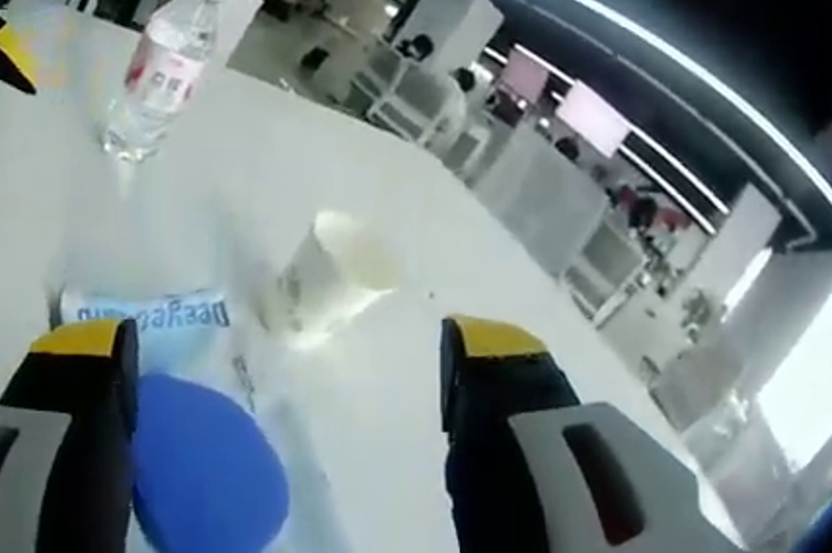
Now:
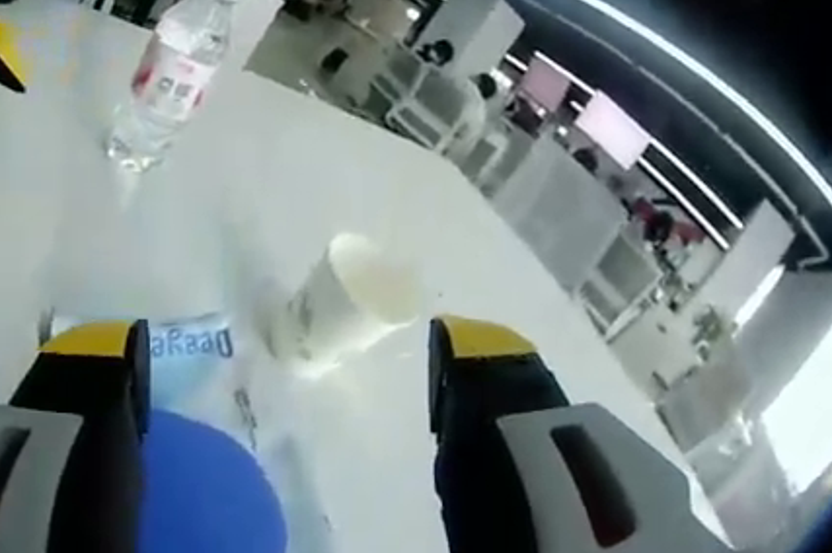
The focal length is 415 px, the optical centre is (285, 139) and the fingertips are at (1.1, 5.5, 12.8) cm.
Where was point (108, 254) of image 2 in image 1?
[108, 238]
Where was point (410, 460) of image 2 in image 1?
[402, 425]
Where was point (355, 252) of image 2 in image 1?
[339, 228]
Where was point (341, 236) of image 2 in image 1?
[325, 214]
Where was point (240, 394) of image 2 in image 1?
[238, 360]
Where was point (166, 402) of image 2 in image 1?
[168, 368]
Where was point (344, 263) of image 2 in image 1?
[329, 238]
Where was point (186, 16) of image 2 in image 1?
[174, 16]
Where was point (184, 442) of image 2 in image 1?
[186, 406]
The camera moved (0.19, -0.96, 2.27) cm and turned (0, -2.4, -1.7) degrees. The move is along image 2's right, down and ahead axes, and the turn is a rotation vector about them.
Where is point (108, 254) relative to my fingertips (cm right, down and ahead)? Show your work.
In image 1: (108, 238)
Lens distortion: too large to triangulate
Depth by eye ≈ 24.3 cm
Right of the camera ≈ -11.5 cm
Down from the camera ≈ 7.4 cm
From the fingertips = (right, down, depth) - fingertips = (-11.5, 7.4, 24.3) - (1.1, 5.5, 12.8) = (-12.6, 1.9, 11.5) cm
If I closed now, would that point be between the fingertips? no
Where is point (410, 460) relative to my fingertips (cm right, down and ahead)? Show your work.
In image 1: (402, 425)
Lens distortion: too large to triangulate
Depth by eye ≈ 21.4 cm
Right of the camera ≈ 8.7 cm
Down from the camera ≈ 22.4 cm
From the fingertips = (right, down, depth) - fingertips = (8.7, 22.4, 21.4) - (1.1, 5.5, 12.8) = (7.6, 16.9, 8.6) cm
If I closed now, would that point be between the fingertips? no
